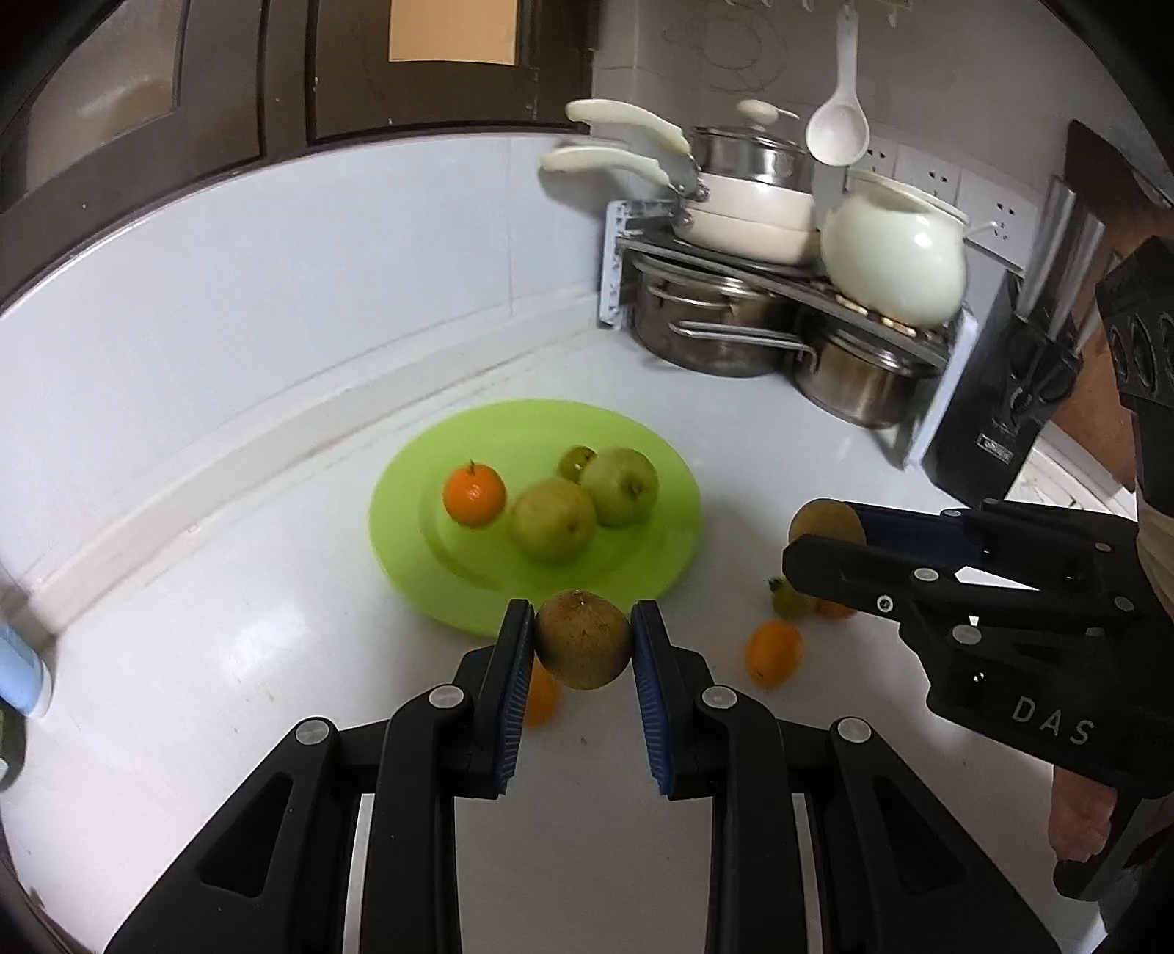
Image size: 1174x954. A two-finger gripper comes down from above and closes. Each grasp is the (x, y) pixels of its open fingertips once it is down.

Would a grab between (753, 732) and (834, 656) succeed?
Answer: No

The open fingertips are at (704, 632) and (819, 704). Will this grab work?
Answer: Yes

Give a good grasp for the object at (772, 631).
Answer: [[731, 633], [803, 690]]

